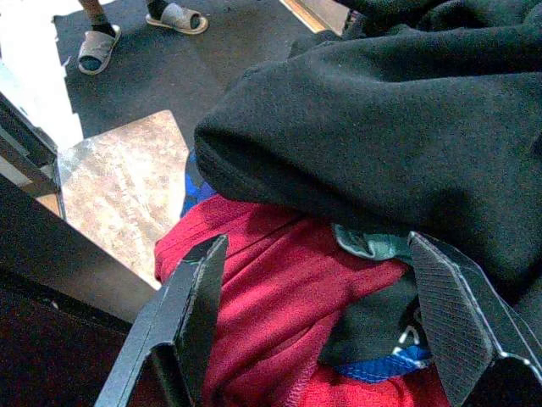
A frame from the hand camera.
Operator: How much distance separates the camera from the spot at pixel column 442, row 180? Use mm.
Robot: About 107 millimeters from the camera.
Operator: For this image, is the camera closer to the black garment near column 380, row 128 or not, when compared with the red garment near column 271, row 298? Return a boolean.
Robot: True
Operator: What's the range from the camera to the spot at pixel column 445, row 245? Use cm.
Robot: It's about 10.0 centimeters away.
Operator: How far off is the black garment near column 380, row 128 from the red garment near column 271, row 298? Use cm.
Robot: Around 8.4 centimeters.
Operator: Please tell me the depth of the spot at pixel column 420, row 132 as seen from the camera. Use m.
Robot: The spot at pixel column 420, row 132 sits about 0.110 meters away.
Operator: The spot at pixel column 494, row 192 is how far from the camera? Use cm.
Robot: I'd estimate 10.6 centimeters.
